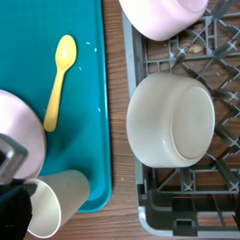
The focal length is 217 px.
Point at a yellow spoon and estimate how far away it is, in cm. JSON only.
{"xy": [59, 80], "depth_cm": 34.5}
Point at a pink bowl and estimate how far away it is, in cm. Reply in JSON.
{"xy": [161, 17], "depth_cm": 21.7}
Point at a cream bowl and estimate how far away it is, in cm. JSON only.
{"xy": [171, 120], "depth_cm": 21.1}
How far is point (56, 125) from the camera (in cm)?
36.9
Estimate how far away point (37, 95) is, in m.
0.366
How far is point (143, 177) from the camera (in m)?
0.264
